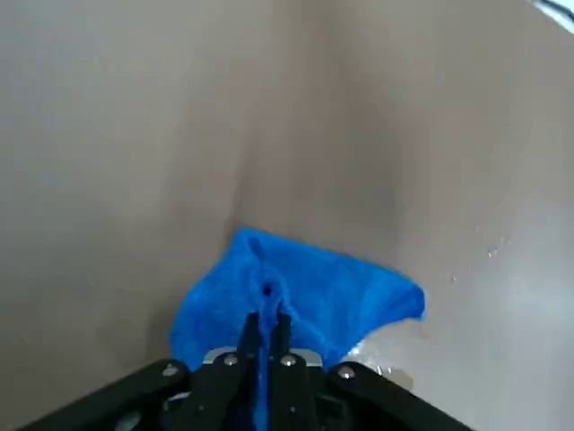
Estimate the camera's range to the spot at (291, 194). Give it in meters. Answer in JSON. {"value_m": 0.199}
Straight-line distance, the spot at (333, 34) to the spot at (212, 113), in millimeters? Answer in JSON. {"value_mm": 97}
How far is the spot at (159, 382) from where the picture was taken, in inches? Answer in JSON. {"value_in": 3.9}
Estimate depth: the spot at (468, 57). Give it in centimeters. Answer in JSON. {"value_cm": 27.0}
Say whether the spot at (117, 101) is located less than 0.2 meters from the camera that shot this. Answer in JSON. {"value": true}
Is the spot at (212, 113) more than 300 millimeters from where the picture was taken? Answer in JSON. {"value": false}
